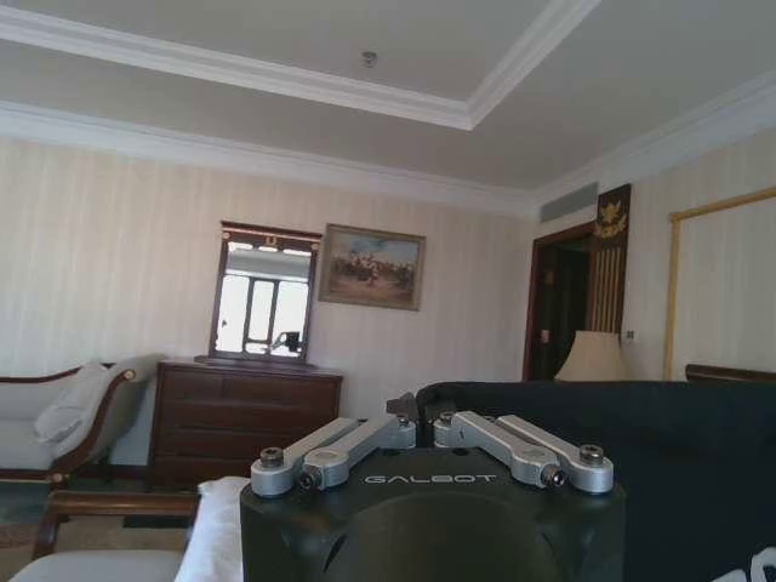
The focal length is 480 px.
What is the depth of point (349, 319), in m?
3.730
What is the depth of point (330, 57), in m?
2.520
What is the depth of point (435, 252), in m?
3.911
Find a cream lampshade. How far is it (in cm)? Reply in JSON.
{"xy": [594, 357], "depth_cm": 263.8}
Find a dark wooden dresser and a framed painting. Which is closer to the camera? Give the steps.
Dark wooden dresser: pixel (244, 418), depth ≈ 306.8 cm
Framed painting: pixel (372, 268), depth ≈ 377.8 cm
Compare the depths: 306.8 < 377.8
Answer: dark wooden dresser
